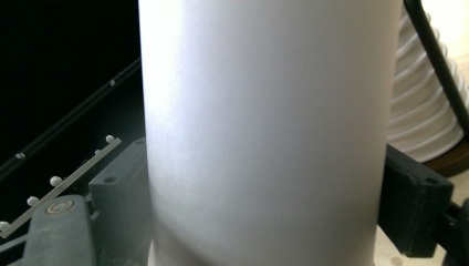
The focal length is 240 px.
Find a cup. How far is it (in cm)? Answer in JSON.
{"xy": [266, 133], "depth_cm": 5.2}
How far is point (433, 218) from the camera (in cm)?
6.5
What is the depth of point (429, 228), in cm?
6.6
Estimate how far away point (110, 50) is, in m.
1.147
